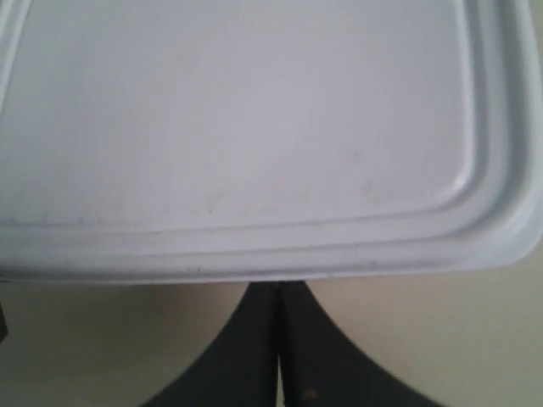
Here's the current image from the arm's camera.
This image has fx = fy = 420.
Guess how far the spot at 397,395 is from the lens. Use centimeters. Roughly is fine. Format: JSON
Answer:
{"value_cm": 6}
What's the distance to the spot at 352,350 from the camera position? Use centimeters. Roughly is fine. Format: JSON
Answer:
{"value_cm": 8}
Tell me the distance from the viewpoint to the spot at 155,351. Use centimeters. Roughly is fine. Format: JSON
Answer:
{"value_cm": 19}
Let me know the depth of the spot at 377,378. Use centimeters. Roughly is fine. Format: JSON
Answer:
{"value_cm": 7}
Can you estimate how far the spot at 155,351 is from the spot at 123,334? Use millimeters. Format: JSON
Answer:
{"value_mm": 19}
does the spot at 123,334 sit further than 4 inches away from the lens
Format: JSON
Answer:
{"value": true}
